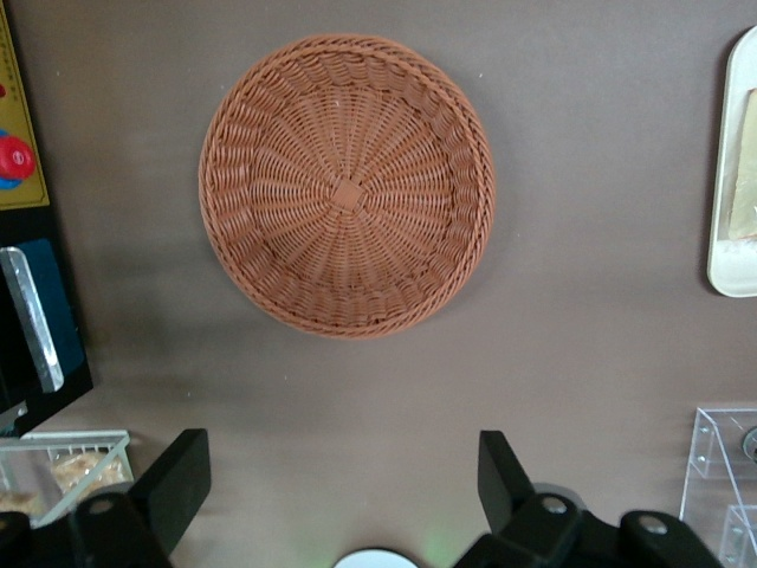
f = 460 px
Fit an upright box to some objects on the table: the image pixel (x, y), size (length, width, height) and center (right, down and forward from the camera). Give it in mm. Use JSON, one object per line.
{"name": "round wicker basket", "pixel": [347, 182], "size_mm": [283, 282, 58], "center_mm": [-36, -91, 474]}

